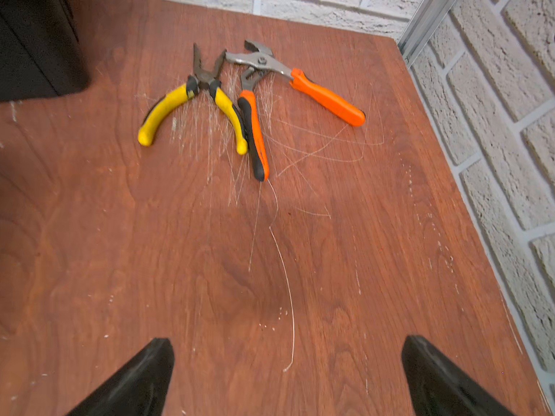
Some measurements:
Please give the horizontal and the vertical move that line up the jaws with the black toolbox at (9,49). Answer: Left by 8.9 in, up by 4.4 in.
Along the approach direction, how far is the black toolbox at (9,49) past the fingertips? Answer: 6.4 in.
